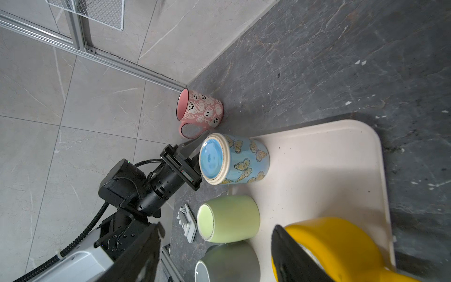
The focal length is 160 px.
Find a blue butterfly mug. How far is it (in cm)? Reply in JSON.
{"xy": [234, 158], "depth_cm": 26.4}
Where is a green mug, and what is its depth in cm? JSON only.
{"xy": [227, 214], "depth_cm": 27.6}
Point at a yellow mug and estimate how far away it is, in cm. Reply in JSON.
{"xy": [348, 255], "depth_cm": 14.0}
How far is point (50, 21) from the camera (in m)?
0.514
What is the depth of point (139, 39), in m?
0.560
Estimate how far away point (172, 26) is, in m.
0.495
